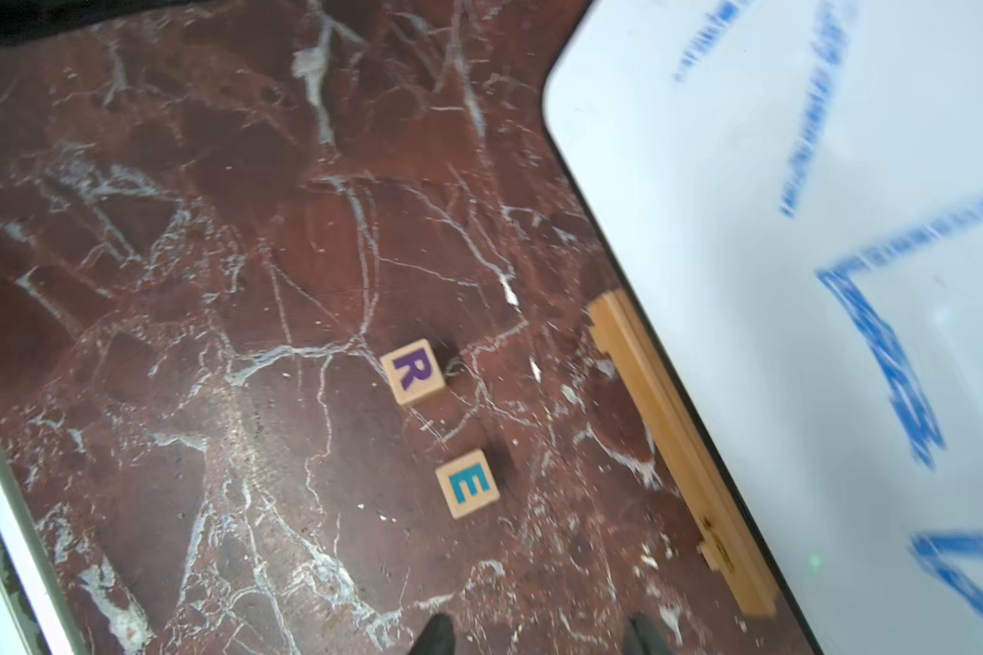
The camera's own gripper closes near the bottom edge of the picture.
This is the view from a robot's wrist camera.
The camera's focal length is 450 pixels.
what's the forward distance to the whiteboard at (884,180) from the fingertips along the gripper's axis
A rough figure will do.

That'd be 12 centimetres.

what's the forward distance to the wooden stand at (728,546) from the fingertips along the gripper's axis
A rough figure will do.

That'd be 13 centimetres.

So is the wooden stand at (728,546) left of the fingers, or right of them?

Should be right.

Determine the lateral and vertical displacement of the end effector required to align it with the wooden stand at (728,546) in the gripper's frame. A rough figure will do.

It's 11 centimetres to the right and 10 centimetres down.

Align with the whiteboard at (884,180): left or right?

Right!

